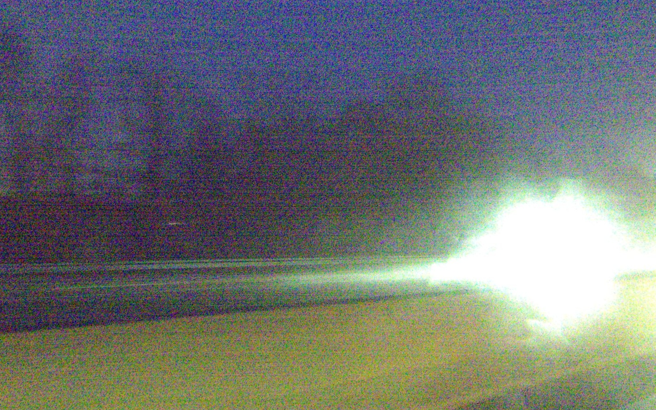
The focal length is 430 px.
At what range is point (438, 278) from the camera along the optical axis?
2056 centimetres

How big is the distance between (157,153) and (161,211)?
5.25 meters

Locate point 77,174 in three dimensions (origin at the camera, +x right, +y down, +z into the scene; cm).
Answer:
(-2036, -241, 3401)

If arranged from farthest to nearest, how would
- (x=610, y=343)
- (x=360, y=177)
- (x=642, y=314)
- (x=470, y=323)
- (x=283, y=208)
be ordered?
(x=360, y=177)
(x=283, y=208)
(x=642, y=314)
(x=610, y=343)
(x=470, y=323)

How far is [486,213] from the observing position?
2503 inches

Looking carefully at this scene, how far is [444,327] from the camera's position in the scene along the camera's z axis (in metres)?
4.06

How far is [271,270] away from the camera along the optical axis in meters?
28.2

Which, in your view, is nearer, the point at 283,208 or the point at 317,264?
the point at 317,264

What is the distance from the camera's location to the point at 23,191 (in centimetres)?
2987

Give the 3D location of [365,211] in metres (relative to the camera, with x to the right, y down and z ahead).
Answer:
(4.26, 0.74, 50.32)

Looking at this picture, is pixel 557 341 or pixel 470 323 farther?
pixel 557 341

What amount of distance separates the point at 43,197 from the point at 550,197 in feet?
180

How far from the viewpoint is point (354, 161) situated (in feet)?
150

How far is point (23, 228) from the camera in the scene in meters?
27.5

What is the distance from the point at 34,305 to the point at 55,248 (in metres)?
18.3

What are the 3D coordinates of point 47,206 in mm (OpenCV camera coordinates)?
(-19780, 103, 29322)

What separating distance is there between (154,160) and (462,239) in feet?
127

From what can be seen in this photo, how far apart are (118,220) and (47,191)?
5882 mm

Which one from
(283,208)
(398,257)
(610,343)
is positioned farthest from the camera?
(283,208)

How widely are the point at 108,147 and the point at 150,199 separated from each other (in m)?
6.03

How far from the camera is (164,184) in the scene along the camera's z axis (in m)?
40.5

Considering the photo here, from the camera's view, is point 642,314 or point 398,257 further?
point 398,257

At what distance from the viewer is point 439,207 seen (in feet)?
187
